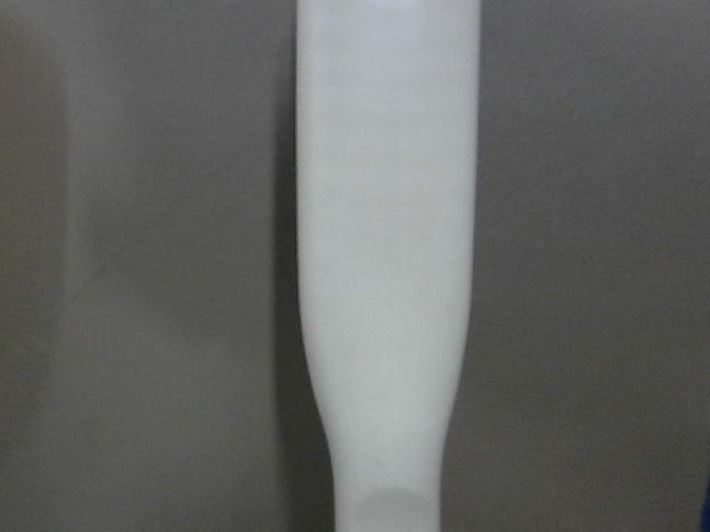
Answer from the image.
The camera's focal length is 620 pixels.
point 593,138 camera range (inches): 9
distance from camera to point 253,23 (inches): 9
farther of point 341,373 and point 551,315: point 551,315
